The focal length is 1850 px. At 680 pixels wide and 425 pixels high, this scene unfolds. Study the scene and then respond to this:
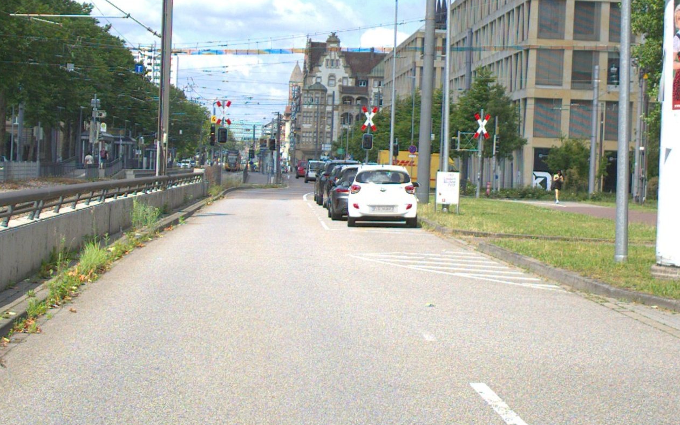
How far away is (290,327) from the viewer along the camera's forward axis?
58.0ft

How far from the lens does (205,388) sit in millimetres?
12906

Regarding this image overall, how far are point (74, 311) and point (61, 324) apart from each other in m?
1.53

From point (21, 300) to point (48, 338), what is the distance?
304 cm

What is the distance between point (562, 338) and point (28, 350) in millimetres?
5098

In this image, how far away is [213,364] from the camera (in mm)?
14513

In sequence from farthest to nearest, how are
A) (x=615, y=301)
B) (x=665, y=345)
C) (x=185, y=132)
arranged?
(x=185, y=132)
(x=615, y=301)
(x=665, y=345)

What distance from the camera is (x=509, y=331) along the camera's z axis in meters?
17.9

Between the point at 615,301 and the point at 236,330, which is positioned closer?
the point at 236,330

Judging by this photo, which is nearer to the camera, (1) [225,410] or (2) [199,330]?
(1) [225,410]

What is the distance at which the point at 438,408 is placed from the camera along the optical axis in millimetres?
12062

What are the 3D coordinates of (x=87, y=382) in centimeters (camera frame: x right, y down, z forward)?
(-179, 120, 1312)

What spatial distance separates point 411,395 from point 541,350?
360 centimetres

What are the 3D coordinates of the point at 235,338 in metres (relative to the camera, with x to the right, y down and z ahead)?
(-0.93, 1.13, 16.57)

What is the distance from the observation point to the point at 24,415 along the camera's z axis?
450 inches

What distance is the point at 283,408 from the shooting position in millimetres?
11910

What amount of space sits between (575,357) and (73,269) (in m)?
9.34

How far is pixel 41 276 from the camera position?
68.6 feet

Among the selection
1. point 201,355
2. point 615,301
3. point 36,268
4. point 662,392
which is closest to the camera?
point 662,392

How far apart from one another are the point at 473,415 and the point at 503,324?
6.90 metres

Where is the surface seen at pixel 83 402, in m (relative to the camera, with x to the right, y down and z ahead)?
(-1.67, 1.23, 12.03)

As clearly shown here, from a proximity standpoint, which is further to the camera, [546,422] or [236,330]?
[236,330]

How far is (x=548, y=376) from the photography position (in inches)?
554
